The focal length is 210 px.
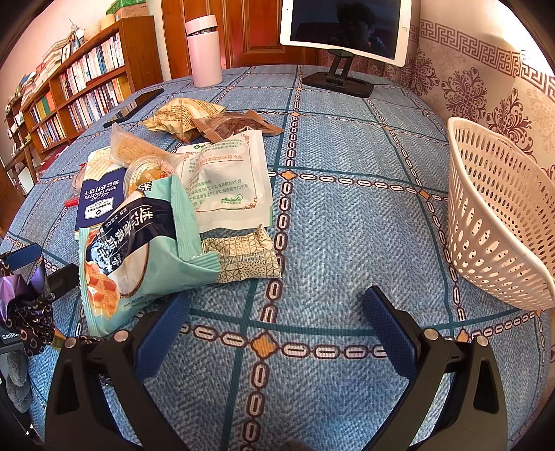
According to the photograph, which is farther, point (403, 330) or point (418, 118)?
point (418, 118)

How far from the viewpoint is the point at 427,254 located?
120 mm

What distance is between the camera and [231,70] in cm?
43.8

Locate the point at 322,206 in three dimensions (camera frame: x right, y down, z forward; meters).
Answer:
(0.033, -0.016, 0.148)

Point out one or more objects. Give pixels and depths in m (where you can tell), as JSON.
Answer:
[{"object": "flat white pouch", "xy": [229, 177], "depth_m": 0.142}, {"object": "white plastic basket", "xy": [493, 215]}, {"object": "stand", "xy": [338, 83], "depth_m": 0.321}, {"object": "small patterned packet", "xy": [242, 256], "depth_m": 0.108}]

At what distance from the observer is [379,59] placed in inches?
9.99

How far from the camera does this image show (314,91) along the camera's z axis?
31.0 centimetres

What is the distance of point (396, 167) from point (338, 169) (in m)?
0.07

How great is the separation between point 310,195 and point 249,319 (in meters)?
0.10

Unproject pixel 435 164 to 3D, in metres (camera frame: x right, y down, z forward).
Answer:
(0.184, -0.075, 0.188)

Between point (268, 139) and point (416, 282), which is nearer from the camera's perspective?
point (416, 282)

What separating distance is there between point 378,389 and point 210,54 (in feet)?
1.68

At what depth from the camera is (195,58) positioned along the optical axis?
0.30 metres

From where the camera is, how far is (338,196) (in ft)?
0.51

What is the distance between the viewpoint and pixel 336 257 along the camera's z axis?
0.12 meters

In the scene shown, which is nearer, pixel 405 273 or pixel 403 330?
pixel 403 330

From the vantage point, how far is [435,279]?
107mm

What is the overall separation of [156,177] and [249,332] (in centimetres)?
11.6
